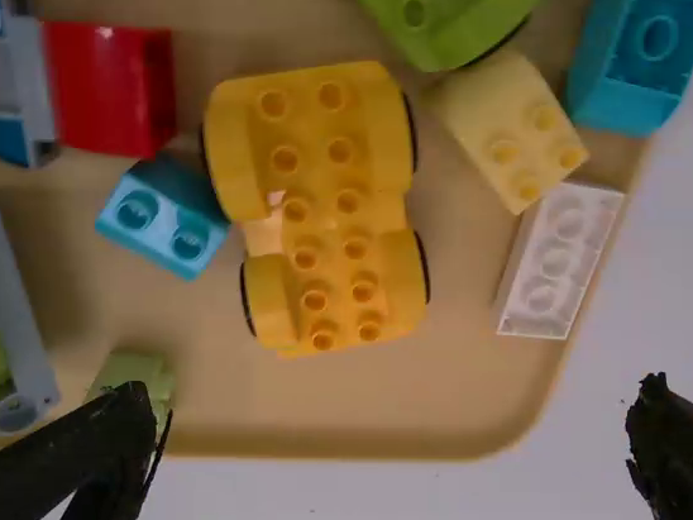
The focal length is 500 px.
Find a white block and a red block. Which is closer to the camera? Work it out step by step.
White block: pixel (562, 238), depth ≈ 18.5 cm
Red block: pixel (113, 89), depth ≈ 12.9 cm
Depths: 12.9 < 18.5
Answer: red block
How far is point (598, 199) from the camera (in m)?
0.181
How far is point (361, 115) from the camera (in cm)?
14.2
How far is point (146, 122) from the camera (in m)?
0.131
